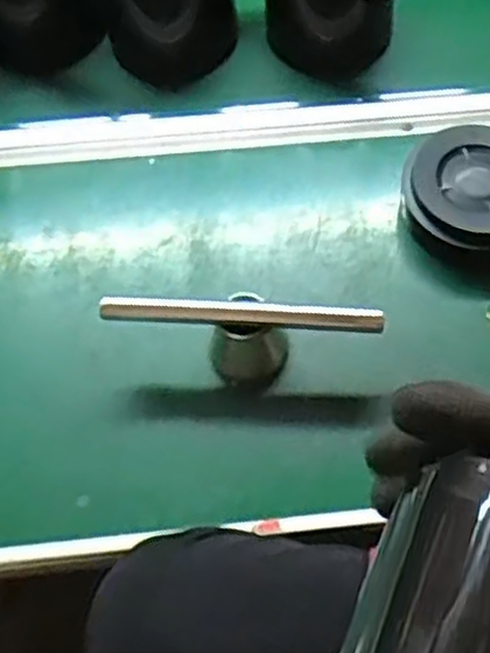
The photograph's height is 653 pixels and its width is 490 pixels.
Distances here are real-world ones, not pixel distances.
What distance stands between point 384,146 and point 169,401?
1.010ft

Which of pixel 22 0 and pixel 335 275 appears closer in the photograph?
pixel 335 275

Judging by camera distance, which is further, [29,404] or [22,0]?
[22,0]

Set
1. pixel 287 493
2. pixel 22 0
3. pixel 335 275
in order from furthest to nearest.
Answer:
pixel 22 0 → pixel 335 275 → pixel 287 493

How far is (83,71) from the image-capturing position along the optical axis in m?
0.769

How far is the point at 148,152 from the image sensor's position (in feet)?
2.371

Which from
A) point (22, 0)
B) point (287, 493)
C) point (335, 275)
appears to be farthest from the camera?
point (22, 0)

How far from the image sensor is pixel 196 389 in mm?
618

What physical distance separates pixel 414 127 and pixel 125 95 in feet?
0.947

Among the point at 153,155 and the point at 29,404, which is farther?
the point at 153,155

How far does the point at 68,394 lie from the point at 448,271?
12.39 inches

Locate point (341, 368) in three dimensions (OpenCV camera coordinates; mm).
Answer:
(75, 31, 620)

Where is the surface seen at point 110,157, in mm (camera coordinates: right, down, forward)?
(-122, -154, 721)

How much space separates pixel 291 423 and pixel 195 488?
0.265 ft

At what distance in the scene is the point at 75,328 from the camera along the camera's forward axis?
2.119ft

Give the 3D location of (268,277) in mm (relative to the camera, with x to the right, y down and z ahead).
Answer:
(20, -41, 648)

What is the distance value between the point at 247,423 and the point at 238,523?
0.229 feet

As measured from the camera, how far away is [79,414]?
618 millimetres

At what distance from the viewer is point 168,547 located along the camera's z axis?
1.793 feet

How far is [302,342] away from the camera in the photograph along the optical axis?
62.5cm

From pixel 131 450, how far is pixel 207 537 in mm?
91

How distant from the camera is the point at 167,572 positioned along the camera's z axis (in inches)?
21.04

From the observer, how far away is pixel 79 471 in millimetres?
602
